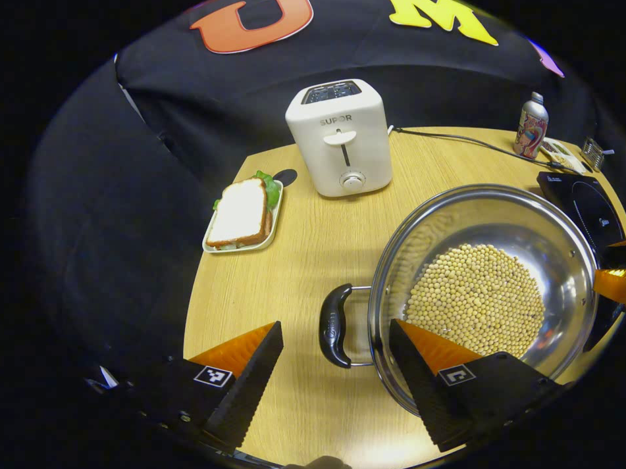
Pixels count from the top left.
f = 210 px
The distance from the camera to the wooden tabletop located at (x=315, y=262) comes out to 25 cm.
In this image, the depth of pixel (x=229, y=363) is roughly 8 cm.
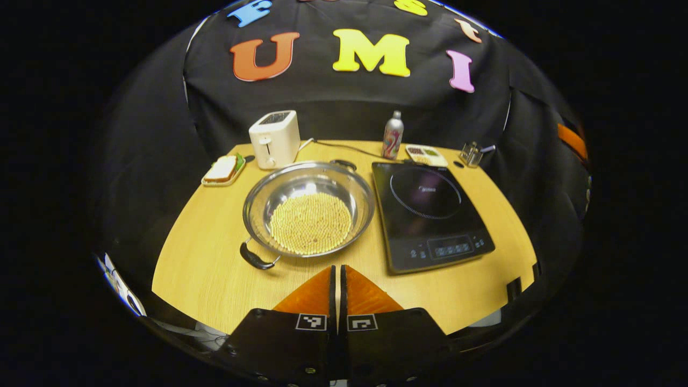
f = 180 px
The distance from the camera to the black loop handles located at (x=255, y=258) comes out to 20 cm.
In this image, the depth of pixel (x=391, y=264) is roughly 24 cm.
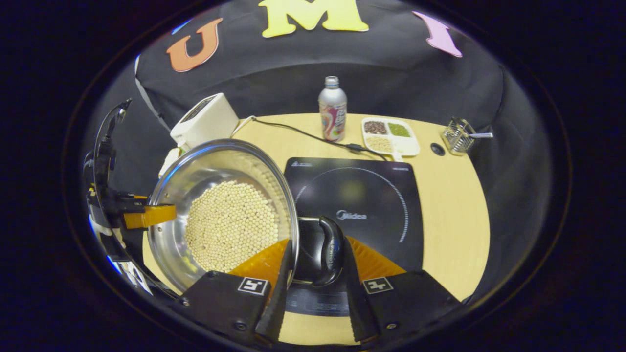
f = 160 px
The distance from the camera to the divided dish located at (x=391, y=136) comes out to 39 cm.
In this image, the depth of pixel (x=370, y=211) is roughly 25 cm.
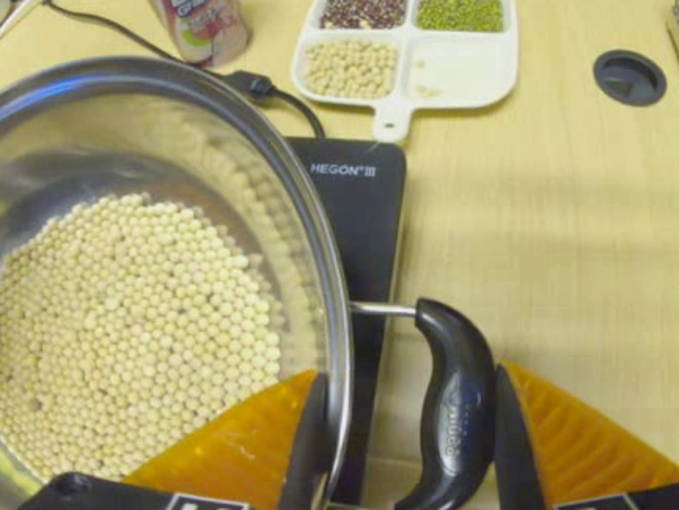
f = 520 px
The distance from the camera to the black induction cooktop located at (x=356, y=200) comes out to 25 cm.
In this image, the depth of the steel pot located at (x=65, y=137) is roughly 22 cm.
